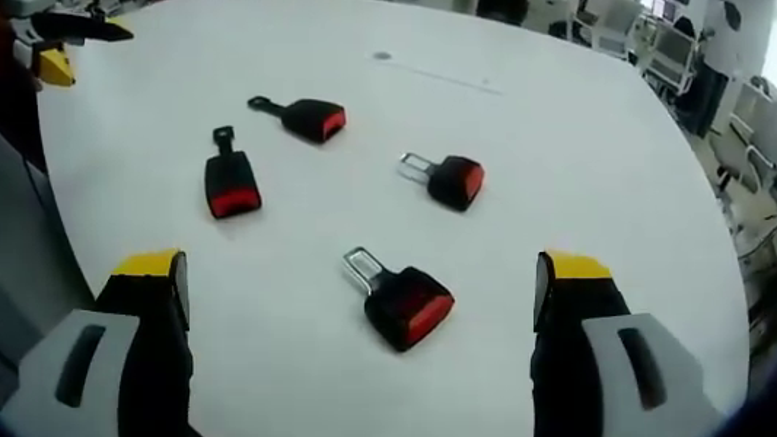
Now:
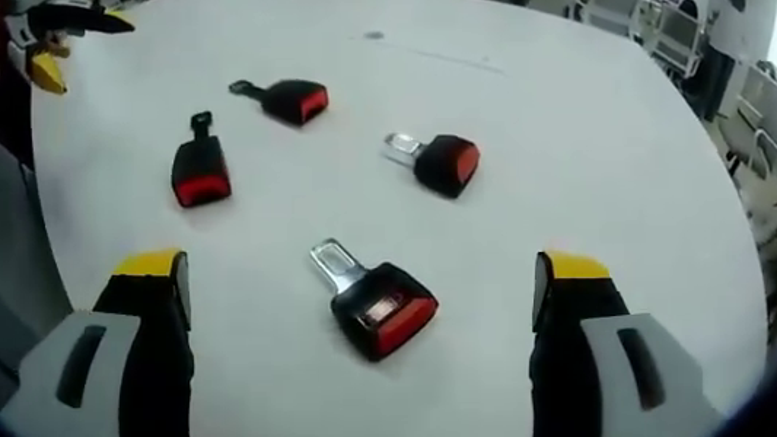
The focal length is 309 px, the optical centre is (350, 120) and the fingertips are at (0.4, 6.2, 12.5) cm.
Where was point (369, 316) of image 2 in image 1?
[401, 312]
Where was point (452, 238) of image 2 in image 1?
[462, 246]
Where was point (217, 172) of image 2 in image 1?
[250, 186]
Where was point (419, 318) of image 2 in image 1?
[439, 313]
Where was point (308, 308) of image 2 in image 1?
[342, 307]
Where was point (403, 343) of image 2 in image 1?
[424, 335]
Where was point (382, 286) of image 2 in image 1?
[409, 286]
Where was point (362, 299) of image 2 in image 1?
[392, 297]
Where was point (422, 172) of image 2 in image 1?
[434, 189]
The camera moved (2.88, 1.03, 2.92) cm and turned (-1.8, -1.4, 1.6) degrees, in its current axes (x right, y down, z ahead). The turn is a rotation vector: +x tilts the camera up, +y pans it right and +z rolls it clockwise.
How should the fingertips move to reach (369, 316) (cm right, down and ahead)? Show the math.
Same point in image 1: (401, 312)
Lens distortion: too large to triangulate
Estimated depth: about 13.8 cm
Right of the camera: about 1.0 cm
Down from the camera: about 10.3 cm
Offset = (right, down, depth) - fingertips = (1.0, 10.3, 13.8) - (0.4, 6.2, 12.5) = (0.6, 4.1, 1.3) cm
Between the fingers? no
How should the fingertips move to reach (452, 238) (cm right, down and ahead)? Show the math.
Same point in image 1: (462, 246)
Lens distortion: too large to triangulate
Estimated depth: about 21.1 cm
Right of the camera: about 7.6 cm
Down from the camera: about 8.8 cm
Offset = (right, down, depth) - fingertips = (7.6, 8.8, 21.1) - (0.4, 6.2, 12.5) = (7.2, 2.6, 8.6) cm
Between the fingers? no
